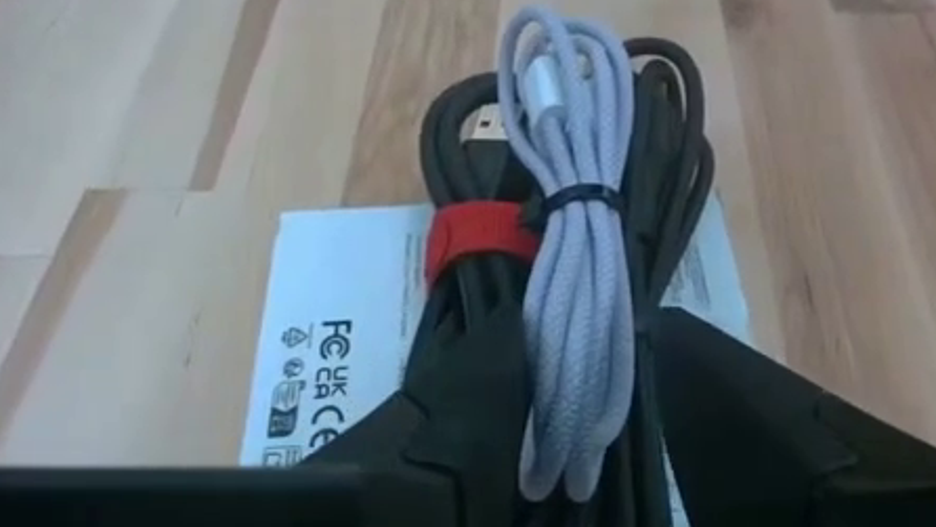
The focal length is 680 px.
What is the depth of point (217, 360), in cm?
19.3
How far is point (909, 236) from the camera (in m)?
0.210
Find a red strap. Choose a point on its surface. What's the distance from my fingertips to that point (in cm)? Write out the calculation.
Where the fingertips would meet: pixel (592, 331), depth ≈ 10.9 cm
Red strap: pixel (477, 227), depth ≈ 14.1 cm
Forward = object depth − fingertip depth = 14.1 − 10.9 = 3.2 cm
Right of the fingertips ≈ -2.1 cm
Down from the fingertips ≈ -1.6 cm
Total distance = √(forward² + right² + down²) = √(3.2² + (-2.1)² + (-1.6)²) = 4.1 cm
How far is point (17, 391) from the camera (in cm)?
18.9
